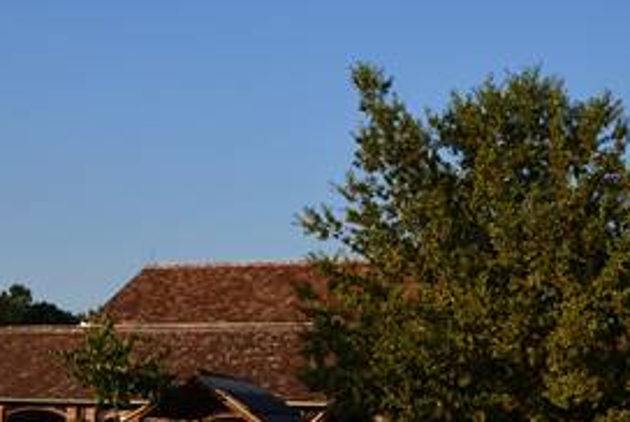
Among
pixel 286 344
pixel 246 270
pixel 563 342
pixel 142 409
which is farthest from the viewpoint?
pixel 246 270

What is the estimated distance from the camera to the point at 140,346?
146 ft

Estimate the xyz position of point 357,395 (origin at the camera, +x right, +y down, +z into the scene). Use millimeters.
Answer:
(790, 3452, 30686)

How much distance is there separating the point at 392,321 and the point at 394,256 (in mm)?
1330

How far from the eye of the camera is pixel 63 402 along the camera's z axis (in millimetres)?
42611

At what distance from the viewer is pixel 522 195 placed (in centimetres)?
3046

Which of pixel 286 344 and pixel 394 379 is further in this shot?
pixel 286 344

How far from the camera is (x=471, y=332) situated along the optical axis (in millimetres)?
29568

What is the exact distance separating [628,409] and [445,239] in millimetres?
4408

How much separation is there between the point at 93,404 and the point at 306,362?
6.81m

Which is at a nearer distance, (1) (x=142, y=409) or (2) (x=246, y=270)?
(1) (x=142, y=409)

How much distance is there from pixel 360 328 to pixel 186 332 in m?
13.9

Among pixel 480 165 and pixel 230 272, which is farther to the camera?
pixel 230 272

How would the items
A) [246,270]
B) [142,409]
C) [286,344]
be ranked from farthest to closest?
[246,270]
[286,344]
[142,409]

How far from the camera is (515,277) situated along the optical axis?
29.6 metres

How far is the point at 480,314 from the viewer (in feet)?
96.1

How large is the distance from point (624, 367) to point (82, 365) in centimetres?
1277

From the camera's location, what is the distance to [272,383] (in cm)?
3986

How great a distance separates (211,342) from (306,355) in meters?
11.2

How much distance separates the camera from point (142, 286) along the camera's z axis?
165 feet

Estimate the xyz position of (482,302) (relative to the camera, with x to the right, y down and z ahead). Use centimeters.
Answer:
(297, 163, 2940)

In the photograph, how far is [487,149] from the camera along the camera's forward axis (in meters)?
30.4

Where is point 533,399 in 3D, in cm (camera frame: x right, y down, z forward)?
(386, 335, 2941)
